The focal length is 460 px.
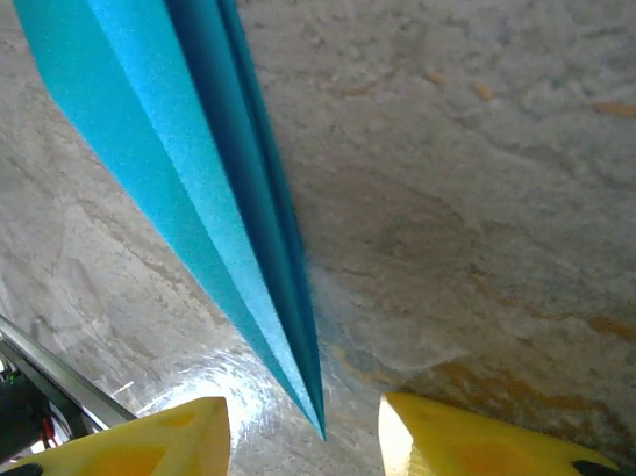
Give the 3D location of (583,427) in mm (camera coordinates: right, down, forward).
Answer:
(38, 28, 66)

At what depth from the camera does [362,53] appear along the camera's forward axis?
67 millimetres

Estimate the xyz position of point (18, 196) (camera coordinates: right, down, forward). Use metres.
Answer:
(-0.148, -0.020, 0.217)

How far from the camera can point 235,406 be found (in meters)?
0.141

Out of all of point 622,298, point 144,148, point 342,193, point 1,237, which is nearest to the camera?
point 622,298

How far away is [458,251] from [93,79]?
0.104 metres

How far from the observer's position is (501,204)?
0.062m

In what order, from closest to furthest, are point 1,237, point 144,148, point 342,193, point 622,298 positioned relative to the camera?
point 622,298, point 342,193, point 144,148, point 1,237

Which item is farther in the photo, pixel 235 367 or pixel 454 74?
pixel 235 367

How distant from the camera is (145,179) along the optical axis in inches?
4.60

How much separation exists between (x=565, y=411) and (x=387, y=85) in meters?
0.055

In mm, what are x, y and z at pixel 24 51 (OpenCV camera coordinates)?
(-97, -62, 147)

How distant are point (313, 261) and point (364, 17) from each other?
0.149 feet

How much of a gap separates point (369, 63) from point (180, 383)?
0.452 ft

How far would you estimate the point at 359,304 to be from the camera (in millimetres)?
87

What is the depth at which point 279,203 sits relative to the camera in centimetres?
8.7

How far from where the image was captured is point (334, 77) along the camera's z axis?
72 millimetres

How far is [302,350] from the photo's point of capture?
0.094m

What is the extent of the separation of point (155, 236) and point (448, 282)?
3.64 inches

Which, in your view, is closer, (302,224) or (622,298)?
(622,298)

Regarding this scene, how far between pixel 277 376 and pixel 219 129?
5.7 centimetres

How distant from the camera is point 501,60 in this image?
5.6 cm
